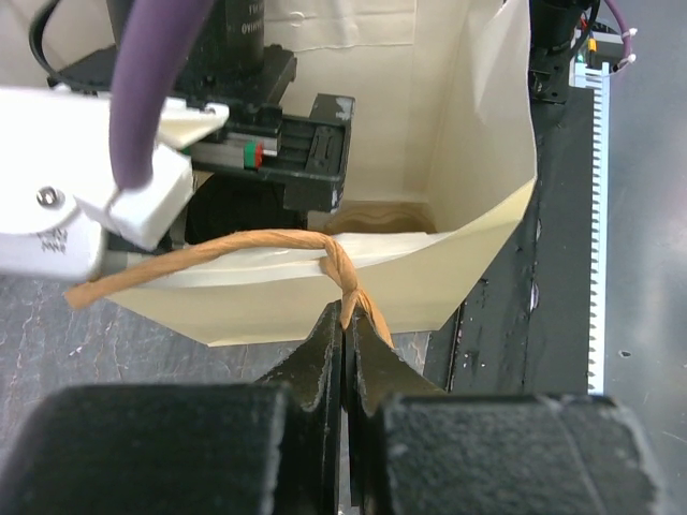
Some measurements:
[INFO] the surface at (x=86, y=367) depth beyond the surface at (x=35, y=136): 29 centimeters.
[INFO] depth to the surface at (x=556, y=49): 49 centimeters.
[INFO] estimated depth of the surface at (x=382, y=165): 33 centimeters.
